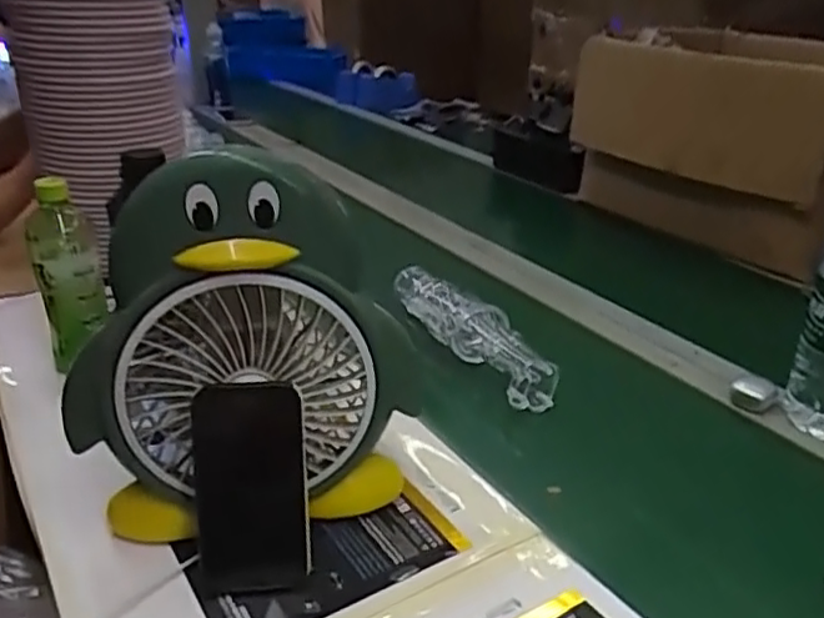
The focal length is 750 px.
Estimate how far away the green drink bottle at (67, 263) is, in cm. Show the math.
Edges: (40, 177), (81, 350)
Real span ~ 18.8 cm
Span in the image = sqrt((81 - 40)**2 + (350 - 177)**2) = 178 px
Depth = focal length * real span / span in the image = 750 * 18.8 / 178 = 79.2 cm
